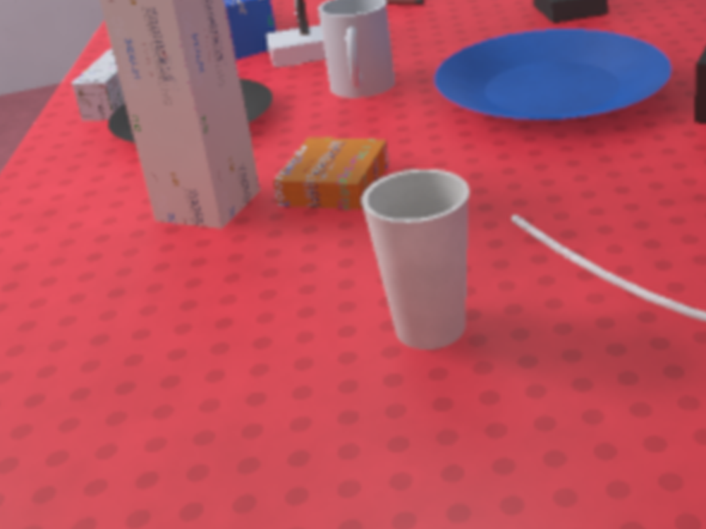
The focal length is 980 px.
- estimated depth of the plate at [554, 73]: 105.7 cm
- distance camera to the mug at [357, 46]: 104.3 cm
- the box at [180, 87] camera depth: 80.0 cm
